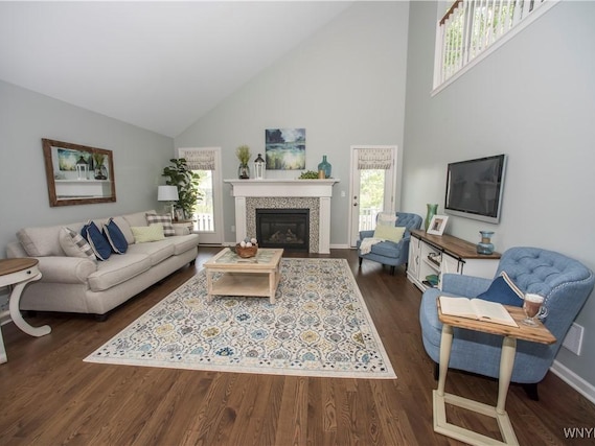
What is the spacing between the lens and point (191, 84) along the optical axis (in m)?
4.26

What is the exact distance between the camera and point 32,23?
86.3 inches

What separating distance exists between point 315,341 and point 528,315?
148 centimetres

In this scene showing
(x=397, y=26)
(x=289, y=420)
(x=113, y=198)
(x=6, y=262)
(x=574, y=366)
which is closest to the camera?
(x=289, y=420)

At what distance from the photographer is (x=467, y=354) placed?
171 centimetres

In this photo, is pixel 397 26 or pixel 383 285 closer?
pixel 383 285

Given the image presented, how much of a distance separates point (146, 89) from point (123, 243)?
7.52 feet

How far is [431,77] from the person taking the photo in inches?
160

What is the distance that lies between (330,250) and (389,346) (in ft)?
10.6

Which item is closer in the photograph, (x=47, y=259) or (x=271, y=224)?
(x=47, y=259)

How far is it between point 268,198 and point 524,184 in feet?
12.7

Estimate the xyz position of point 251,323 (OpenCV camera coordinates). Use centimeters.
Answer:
(-46, 99, 253)

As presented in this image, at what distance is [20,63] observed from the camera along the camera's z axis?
2.42 m

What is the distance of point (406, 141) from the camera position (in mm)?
5112

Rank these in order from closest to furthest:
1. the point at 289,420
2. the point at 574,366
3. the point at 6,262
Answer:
the point at 289,420 → the point at 574,366 → the point at 6,262

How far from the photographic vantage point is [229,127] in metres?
5.36

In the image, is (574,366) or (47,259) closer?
(574,366)

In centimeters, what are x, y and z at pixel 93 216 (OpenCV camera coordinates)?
(-296, -9, 367)

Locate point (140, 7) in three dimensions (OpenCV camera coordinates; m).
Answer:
(-1.61, -2.21, 2.61)

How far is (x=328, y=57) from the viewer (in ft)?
16.6

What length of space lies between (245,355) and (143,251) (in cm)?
214

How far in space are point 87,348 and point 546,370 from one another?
333 cm

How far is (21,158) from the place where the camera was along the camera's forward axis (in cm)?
266
